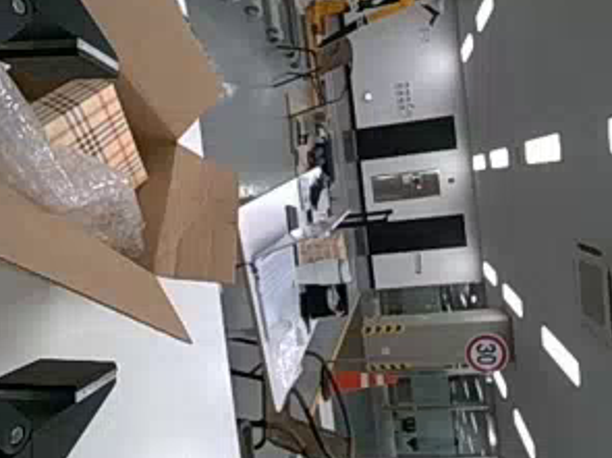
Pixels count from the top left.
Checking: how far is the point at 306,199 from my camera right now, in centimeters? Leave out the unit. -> 184
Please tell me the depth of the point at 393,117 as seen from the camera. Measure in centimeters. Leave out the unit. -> 881
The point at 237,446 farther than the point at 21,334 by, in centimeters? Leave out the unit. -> 34
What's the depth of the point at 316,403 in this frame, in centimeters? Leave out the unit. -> 462
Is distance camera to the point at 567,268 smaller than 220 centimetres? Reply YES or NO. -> NO
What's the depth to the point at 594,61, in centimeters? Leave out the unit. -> 344
